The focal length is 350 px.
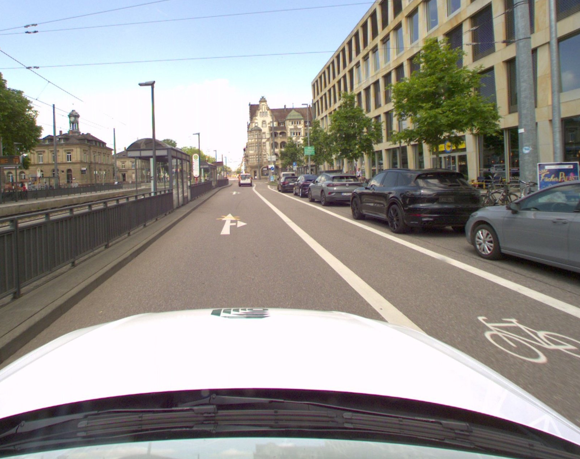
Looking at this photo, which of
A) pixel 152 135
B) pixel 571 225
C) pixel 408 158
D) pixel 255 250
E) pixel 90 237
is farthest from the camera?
pixel 408 158

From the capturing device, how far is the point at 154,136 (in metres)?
11.1

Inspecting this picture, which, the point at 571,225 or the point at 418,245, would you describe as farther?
the point at 418,245

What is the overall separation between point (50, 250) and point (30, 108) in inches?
1437

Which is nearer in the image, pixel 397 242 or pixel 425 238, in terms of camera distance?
pixel 397 242

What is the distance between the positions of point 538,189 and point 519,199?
38cm

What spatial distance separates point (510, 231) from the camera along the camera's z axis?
6327 mm

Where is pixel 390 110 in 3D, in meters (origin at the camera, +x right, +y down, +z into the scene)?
(4.57, -5.53, 16.61)

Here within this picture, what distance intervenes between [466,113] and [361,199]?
262 inches

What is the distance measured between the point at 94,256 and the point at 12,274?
2.34 m

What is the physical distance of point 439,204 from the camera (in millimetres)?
8873

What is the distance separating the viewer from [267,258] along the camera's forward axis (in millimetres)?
6551

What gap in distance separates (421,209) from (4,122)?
115 ft

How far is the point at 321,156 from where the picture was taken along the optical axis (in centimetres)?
3892

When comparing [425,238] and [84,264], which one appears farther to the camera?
[425,238]

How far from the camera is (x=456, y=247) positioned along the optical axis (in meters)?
7.91

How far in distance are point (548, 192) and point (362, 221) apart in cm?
619

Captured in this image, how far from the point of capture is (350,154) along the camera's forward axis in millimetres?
28154

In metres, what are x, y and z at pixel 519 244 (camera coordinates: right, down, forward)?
(3.51, 0.17, 6.21)

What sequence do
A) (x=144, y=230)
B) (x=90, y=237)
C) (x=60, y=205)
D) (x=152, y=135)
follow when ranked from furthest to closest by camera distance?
1. (x=60, y=205)
2. (x=152, y=135)
3. (x=144, y=230)
4. (x=90, y=237)

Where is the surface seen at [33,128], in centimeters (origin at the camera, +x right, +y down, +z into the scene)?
(-2589, -978, 3072)

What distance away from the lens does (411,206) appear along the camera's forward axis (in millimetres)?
9051

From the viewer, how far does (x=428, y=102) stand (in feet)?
51.4
